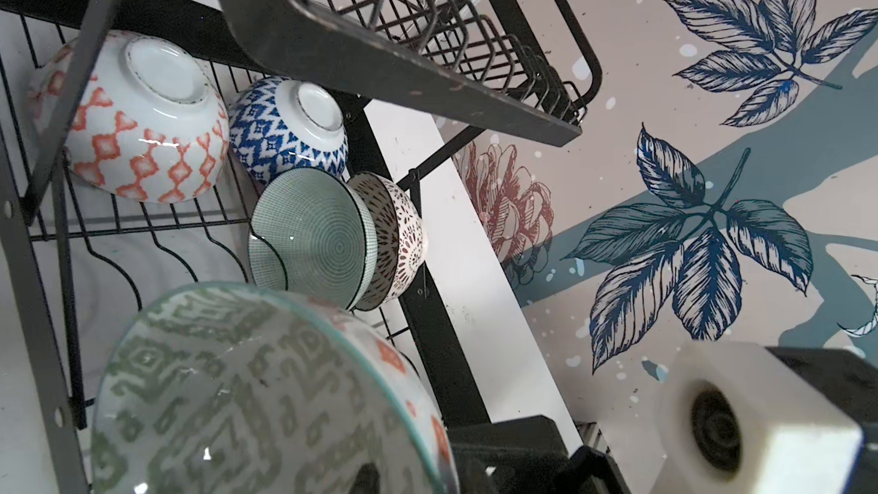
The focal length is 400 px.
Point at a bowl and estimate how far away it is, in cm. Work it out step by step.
Location: (148, 143)
Edge pixels: (126, 197), (184, 51)
Apparent size = √((184 − 126)² + (197 − 51)²) = 157 px
Actual size ≈ 9.6 cm
Depth = focal length × actual size / apparent size = 400 × 9.6 / 157 = 24.5 cm
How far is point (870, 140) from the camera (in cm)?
45.5
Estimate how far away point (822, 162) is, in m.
0.481
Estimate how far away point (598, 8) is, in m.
0.597
